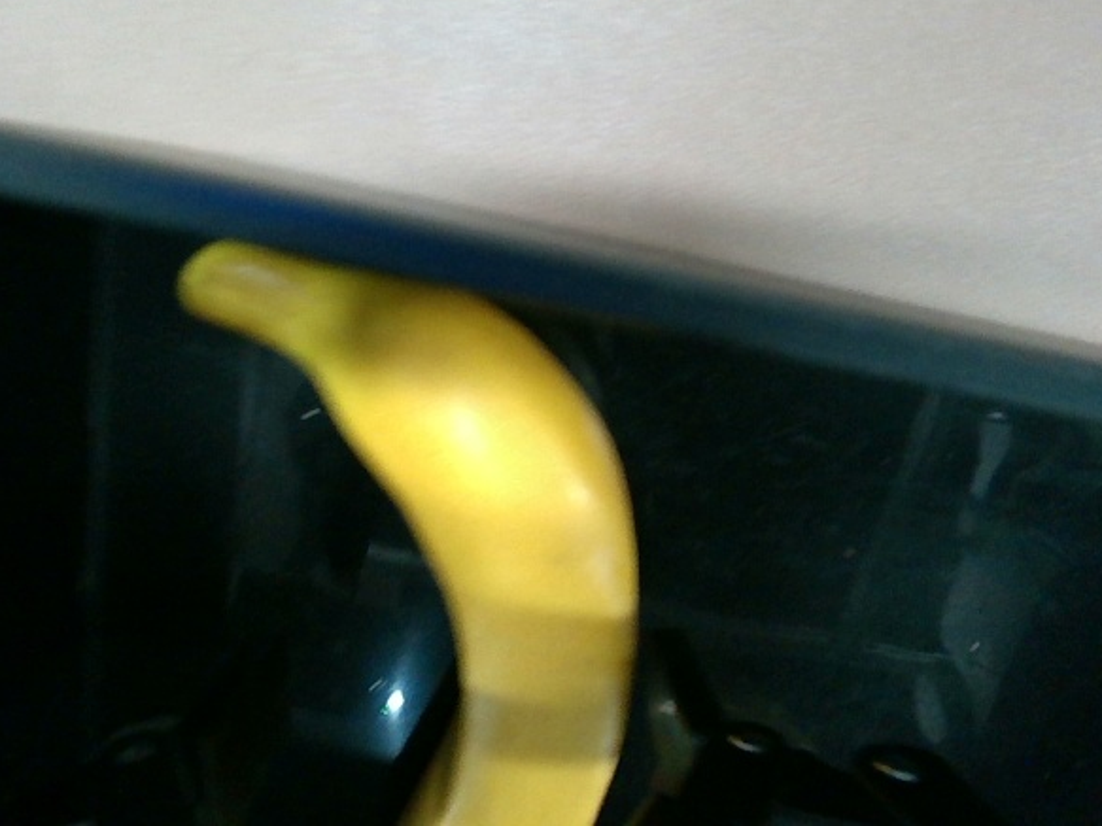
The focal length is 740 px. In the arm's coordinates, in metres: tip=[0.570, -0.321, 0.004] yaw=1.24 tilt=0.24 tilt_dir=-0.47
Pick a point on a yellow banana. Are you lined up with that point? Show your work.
Yellow banana: at (462, 414)
Where the gripper would land: (470, 657)
Offset right in the picture ≈ 0.004 m
Offset up in the picture ≈ 0.066 m
Picture right, in the arm's axes = (cos(yaw), sin(yaw)) = (cos(1.24), sin(1.24)) = (0.325, 0.946)
Picture up, in the arm's axes = (-sin(yaw), cos(yaw)) = (-0.946, 0.325)
Move = offset right × picture right + offset up × picture up = 0.004 × (0.325, 0.946) + 0.066 × (-0.946, 0.325) = (-0.061, 0.025) m
Goal = tip + move = (0.570, -0.321) + (-0.061, 0.025) = (0.509, -0.296) m
Distance to move = √((-0.061)² + 0.025²) = 0.066 m
Lined up (within 0.02 m)? 0.066 ≥ 0.02, so no
